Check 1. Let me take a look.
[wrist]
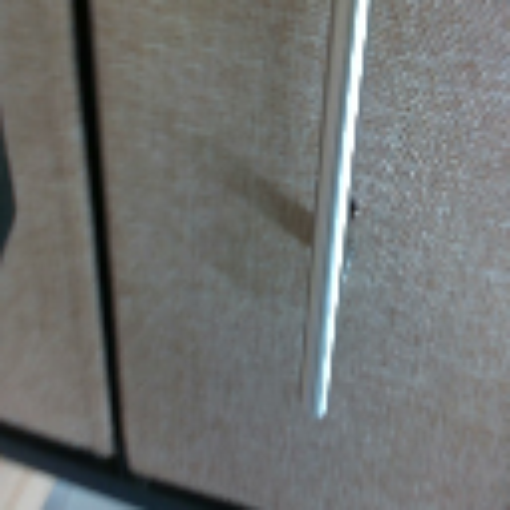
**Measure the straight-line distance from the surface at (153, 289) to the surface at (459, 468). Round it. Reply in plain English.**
Straight-line distance, the surface at (153, 289) to the surface at (459, 468): 6 in.

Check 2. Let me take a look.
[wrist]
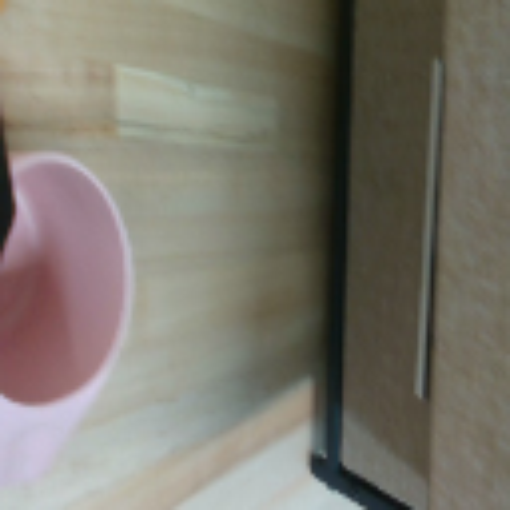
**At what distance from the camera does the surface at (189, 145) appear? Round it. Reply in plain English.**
From where the picture was taken, the surface at (189, 145) is about 16 in away.

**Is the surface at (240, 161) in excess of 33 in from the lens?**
No

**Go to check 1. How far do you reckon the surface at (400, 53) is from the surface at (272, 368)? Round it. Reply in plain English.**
The distance of the surface at (400, 53) from the surface at (272, 368) is about 5 in.

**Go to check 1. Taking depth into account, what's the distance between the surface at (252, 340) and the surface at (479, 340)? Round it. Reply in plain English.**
The surface at (252, 340) and the surface at (479, 340) are 4 in apart.

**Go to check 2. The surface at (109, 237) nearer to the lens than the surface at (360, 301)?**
Yes

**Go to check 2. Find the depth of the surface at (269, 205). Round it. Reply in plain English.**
The surface at (269, 205) is at a depth of 18 in.

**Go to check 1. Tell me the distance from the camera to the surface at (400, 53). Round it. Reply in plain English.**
The picture puts the surface at (400, 53) at a depth of 7 in.

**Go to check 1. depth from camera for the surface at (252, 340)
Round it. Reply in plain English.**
In camera coordinates, the surface at (252, 340) has a depth of 9 in.

